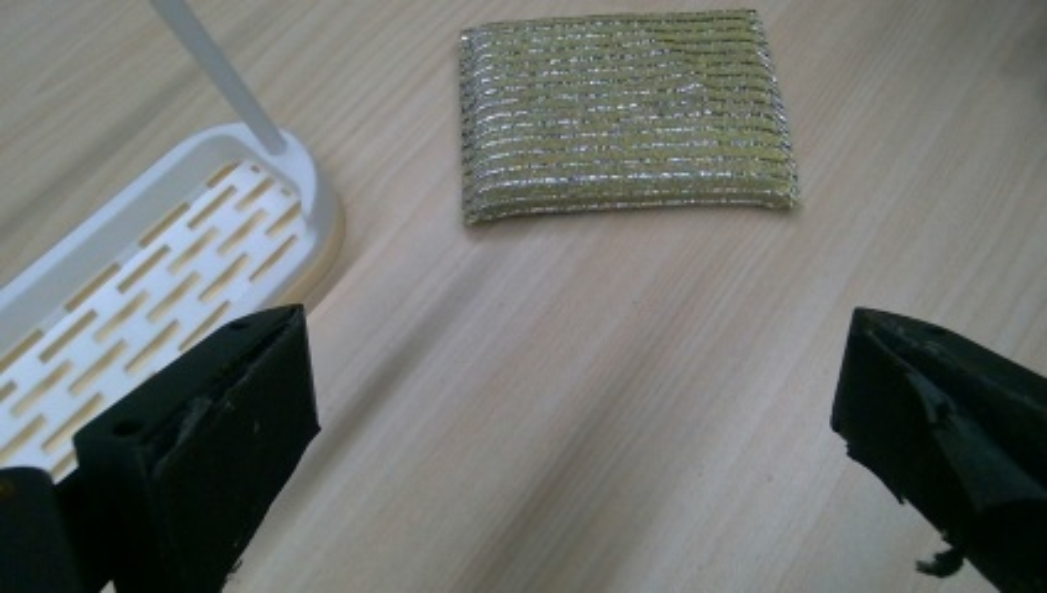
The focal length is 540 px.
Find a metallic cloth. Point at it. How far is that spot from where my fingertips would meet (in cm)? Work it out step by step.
Where the fingertips would meet: at (569, 332), depth ≈ 11.4 cm
Metallic cloth: at (623, 114), depth ≈ 20.7 cm
Ahead = object depth - fingertip depth = 20.7 - 11.4 = 9.3 cm
Right of the fingertips ≈ 2.9 cm
Down from the fingertips ≈ -7.8 cm
Total distance = sqrt(ahead^2 + right^2 + down^2) = sqrt(9.3^2 + 2.9^2 + (-7.8)^2) = 12.5 cm
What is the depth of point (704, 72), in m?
0.211
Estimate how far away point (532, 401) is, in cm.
18.0
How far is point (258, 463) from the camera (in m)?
0.073
